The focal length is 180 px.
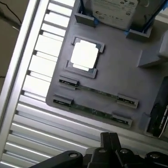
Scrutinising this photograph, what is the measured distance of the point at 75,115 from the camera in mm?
331

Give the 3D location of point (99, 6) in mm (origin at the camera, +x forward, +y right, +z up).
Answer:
(251, 22, 110)

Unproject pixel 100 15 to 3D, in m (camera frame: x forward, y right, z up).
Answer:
(0.281, 0.027, 0.109)

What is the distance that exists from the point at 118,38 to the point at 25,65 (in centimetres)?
18.0

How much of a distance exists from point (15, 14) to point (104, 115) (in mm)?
1135

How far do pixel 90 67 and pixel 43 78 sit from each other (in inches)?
3.75

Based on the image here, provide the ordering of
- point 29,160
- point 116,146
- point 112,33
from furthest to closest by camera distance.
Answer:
point 29,160 → point 112,33 → point 116,146

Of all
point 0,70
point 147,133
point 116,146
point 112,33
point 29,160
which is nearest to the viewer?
point 116,146

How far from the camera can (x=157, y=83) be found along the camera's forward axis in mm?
313

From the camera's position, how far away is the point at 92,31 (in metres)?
0.32

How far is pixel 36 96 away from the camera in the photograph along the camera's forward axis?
0.34m

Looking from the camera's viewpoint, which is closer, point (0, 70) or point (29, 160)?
point (29, 160)

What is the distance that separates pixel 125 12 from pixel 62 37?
0.13m

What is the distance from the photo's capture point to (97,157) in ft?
0.33

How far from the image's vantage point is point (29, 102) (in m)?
0.34

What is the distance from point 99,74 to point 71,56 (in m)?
0.06

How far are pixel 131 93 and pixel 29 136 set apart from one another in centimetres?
21.1

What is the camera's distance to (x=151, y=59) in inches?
9.31

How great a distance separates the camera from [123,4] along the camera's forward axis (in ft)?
0.74

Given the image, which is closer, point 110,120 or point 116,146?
point 116,146

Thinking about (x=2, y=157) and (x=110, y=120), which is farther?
(x=2, y=157)

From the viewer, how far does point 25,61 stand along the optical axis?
339 millimetres

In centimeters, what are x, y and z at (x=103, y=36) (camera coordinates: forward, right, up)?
(31.9, 3.5, 8.7)
